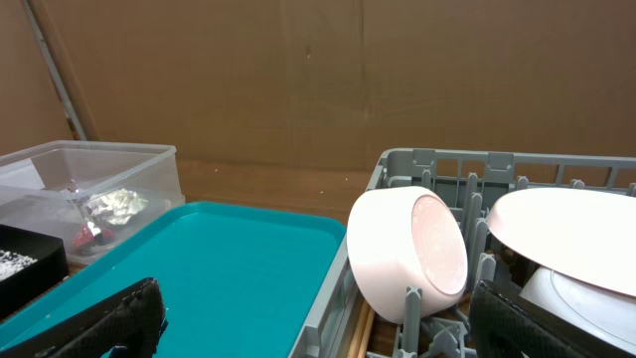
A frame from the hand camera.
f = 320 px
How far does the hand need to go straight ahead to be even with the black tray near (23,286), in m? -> 0.206m
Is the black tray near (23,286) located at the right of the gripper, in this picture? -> no
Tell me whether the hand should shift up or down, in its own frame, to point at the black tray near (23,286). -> down
